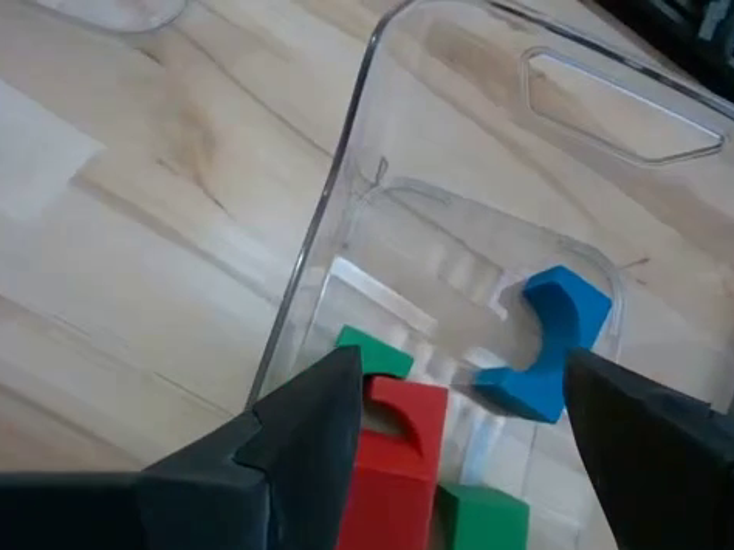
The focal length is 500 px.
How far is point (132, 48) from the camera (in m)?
0.217
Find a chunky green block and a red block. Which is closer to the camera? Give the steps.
Chunky green block: pixel (387, 361), depth ≈ 18.9 cm
Red block: pixel (394, 477), depth ≈ 16.7 cm
Comparison: 16.7 < 18.9
Closer: red block
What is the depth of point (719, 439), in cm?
6.4
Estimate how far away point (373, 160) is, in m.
0.238
